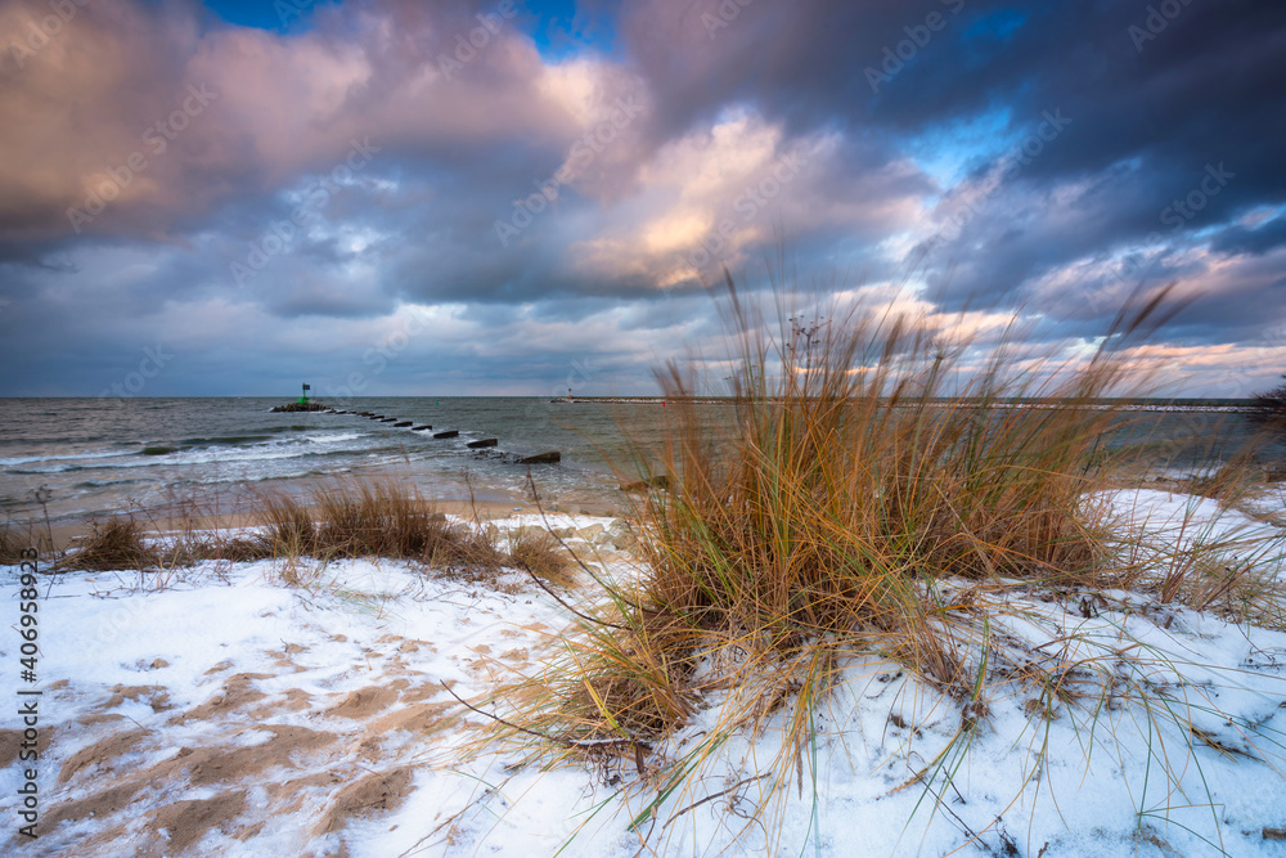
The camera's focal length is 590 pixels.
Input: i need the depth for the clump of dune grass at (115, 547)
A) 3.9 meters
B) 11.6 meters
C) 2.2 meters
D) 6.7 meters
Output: A
